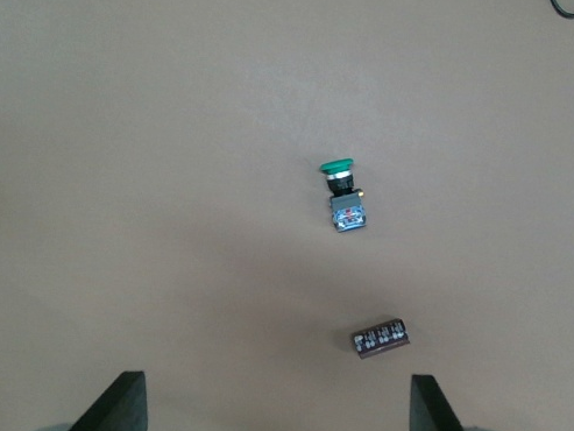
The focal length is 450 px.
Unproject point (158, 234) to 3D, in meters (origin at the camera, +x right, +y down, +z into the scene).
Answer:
(-0.153, 0.023, 0.548)

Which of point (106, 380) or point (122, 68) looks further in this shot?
point (106, 380)

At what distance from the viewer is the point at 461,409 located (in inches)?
21.19

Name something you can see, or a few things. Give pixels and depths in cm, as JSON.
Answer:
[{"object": "dark cylinder", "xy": [381, 337], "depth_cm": 51.5}, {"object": "green-capped button", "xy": [341, 191], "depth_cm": 50.4}]

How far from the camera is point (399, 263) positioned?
1.734 feet

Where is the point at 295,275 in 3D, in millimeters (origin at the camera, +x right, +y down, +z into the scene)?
(10, 72, 539)

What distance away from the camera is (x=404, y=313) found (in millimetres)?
534

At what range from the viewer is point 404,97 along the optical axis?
51.1 cm

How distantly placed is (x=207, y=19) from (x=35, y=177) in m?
0.278

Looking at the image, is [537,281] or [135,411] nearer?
[135,411]

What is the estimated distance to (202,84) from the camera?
528 mm

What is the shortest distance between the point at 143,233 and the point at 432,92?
0.377 m

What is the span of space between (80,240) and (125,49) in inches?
9.13

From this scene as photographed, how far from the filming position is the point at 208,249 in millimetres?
545

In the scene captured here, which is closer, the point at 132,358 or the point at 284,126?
the point at 284,126

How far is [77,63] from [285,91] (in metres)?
0.245

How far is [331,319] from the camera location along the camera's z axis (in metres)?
0.541

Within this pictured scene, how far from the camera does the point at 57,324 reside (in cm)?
56.8
